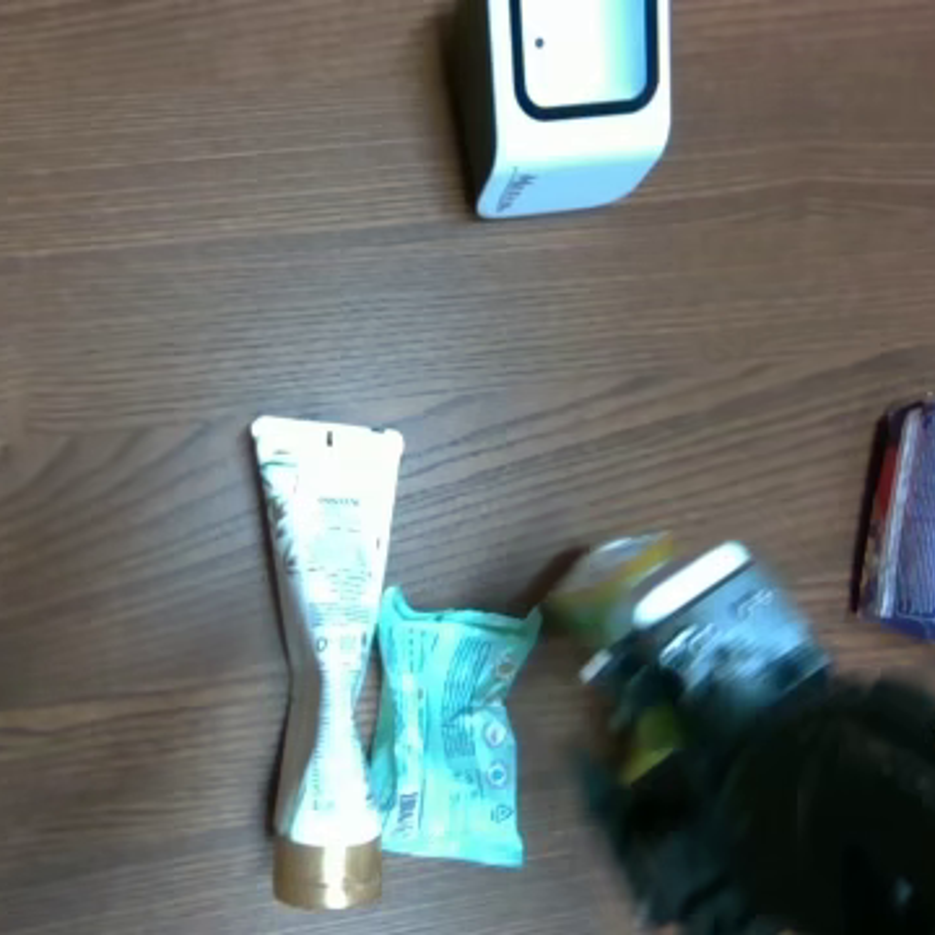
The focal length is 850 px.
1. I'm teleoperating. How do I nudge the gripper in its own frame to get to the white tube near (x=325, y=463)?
Left 9 mm / down 97 mm / forward 281 mm.
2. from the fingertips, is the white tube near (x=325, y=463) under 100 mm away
No.
